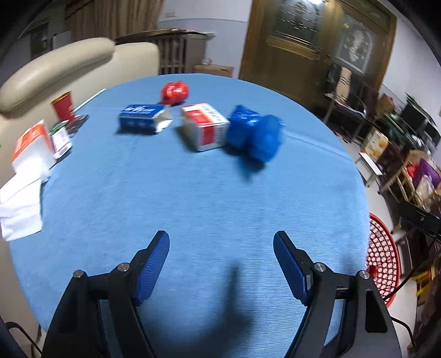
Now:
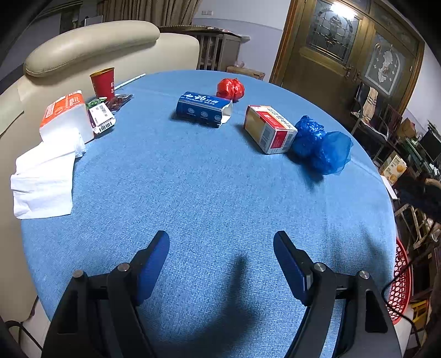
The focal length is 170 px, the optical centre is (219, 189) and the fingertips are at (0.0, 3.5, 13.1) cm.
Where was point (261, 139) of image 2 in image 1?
[193, 137]
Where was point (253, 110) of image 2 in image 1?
[184, 111]
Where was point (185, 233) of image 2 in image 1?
[125, 238]
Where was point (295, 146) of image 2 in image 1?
[230, 138]
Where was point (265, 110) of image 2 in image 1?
[198, 108]
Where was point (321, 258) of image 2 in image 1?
[254, 253]
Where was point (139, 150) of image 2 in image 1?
[89, 168]
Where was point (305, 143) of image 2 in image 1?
[237, 133]
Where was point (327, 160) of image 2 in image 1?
[260, 147]
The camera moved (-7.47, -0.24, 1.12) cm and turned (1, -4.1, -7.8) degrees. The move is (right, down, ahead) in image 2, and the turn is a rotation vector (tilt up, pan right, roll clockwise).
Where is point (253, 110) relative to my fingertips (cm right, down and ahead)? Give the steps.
Match in image 1: (184, 111)
Lens distortion: too large to triangulate
Depth by eye ≈ 24.6 cm
Right of the camera ≈ 5.4 cm
Down from the camera ≈ -12.5 cm
From the fingertips = (right, down, depth) − fingertips = (5.4, -12.5, 24.6) − (0.0, 3.5, 13.1) = (5.4, -16.0, 11.5) cm
Between the fingers? no
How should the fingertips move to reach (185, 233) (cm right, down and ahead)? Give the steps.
Match in image 1: (125, 238)
Lens distortion: too large to triangulate
Depth by eye ≈ 15.1 cm
Right of the camera ≈ -3.1 cm
Down from the camera ≈ 4.1 cm
From the fingertips = (right, down, depth) − fingertips = (-3.1, 4.1, 15.1) − (0.0, 3.5, 13.1) = (-3.1, 0.6, 2.0) cm
Between the fingers? no
